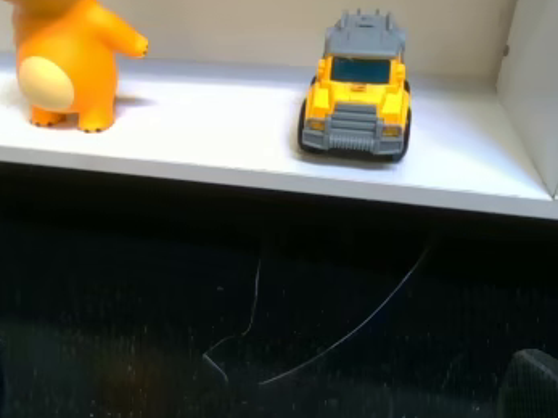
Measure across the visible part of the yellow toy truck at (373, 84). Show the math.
Actual size ≈ 5.2 cm
Endpoints: (314, 79), (408, 88)
Size in the image = √((408 - 314)² + (88 - 79)²) = 94 px
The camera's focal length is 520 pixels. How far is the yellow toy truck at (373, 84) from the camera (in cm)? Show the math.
Distance = focal length × actual size / size in the image = 520 × 5.2 / 94 = 28.8 cm
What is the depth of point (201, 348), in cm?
31.0
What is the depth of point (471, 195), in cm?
28.0
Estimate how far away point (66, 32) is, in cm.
31.6
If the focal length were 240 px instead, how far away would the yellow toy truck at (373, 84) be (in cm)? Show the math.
Distance = focal length × actual size / size in the image = 240 × 5.2 / 94 = 13.3 cm
